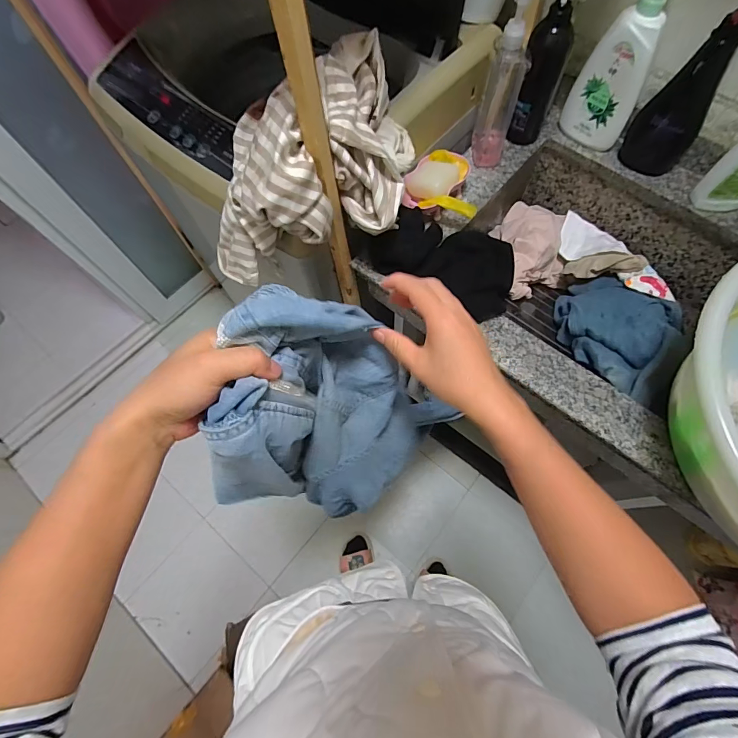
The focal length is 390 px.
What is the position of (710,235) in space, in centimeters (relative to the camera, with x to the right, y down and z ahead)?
(63.8, -24.9, 68.4)

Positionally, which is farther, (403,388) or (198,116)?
(198,116)

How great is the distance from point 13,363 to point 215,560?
95.6 centimetres

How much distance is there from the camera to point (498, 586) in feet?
3.668

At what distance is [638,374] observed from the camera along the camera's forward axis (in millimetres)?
573

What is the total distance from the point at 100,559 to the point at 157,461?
0.067 metres

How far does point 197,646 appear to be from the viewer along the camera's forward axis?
45.34 inches

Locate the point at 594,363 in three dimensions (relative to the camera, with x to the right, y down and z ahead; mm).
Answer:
(354, -10, 590)

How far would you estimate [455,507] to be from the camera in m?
1.225

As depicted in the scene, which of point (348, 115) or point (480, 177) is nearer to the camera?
point (348, 115)

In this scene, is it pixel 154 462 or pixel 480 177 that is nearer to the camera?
pixel 154 462

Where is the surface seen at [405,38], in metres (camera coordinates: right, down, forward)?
(0.068, -0.576, 0.664)

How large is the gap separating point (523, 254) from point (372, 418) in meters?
0.469

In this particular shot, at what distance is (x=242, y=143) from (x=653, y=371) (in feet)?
2.222

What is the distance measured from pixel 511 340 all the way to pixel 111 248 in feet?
4.222

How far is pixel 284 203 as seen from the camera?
0.456 metres

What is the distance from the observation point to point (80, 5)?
71.7cm

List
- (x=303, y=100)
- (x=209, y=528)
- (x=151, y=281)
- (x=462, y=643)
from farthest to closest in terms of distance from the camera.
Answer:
1. (x=151, y=281)
2. (x=209, y=528)
3. (x=303, y=100)
4. (x=462, y=643)

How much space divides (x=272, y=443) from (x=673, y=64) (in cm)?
85.4

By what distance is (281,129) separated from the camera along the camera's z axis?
17.38 inches

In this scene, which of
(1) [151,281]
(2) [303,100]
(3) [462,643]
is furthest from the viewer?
(1) [151,281]

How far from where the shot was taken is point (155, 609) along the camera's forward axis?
117.1 cm

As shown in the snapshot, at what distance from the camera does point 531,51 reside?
24.23 inches
